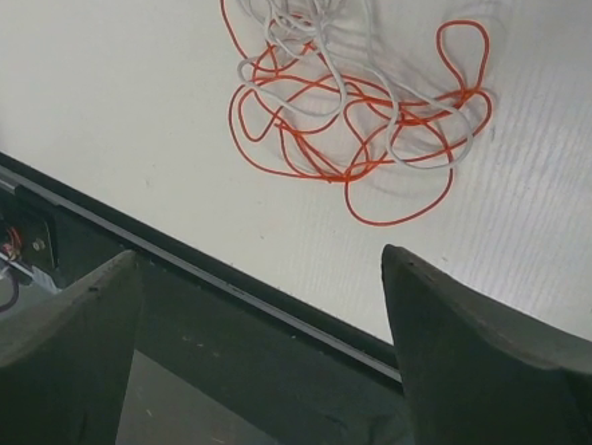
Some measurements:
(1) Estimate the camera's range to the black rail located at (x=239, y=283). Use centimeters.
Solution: 43.1 centimeters
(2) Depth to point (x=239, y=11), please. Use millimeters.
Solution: 315 millimeters
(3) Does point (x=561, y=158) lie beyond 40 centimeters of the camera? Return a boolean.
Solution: false
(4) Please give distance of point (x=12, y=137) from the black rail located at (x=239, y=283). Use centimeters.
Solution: 29.1 centimeters
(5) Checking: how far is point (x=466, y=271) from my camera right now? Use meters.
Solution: 0.315 meters
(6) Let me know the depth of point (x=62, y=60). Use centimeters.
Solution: 42.2 centimeters
